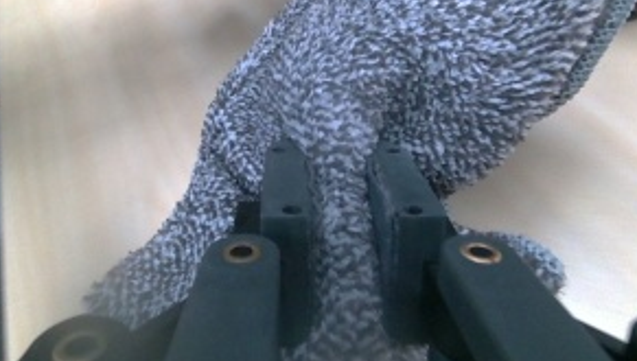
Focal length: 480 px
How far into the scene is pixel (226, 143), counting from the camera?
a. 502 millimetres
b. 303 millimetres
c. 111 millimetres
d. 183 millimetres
c. 111 millimetres
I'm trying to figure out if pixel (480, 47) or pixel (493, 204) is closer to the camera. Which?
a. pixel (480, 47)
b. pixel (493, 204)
a. pixel (480, 47)
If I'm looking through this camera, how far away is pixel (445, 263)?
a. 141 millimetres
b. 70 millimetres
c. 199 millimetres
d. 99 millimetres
b. 70 millimetres
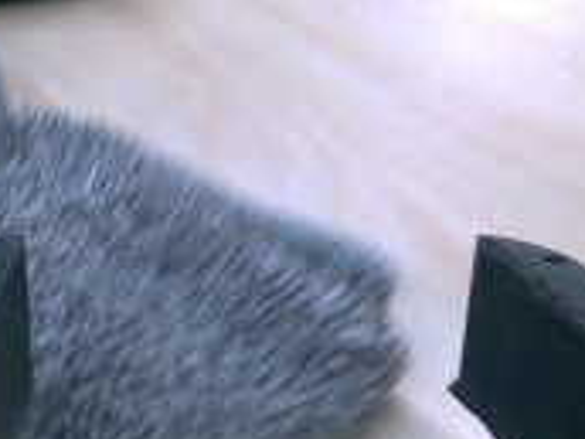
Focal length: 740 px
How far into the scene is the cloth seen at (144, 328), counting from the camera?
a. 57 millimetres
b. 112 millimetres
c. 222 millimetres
b. 112 millimetres
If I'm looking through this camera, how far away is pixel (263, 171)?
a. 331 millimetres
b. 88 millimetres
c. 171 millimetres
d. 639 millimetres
c. 171 millimetres
